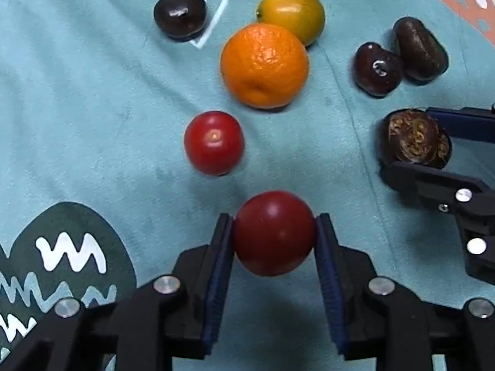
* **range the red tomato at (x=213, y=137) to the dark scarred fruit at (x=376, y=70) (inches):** 4.0
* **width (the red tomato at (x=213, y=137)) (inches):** 1.1
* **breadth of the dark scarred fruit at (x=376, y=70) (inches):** 1.2
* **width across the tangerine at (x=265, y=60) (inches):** 1.7
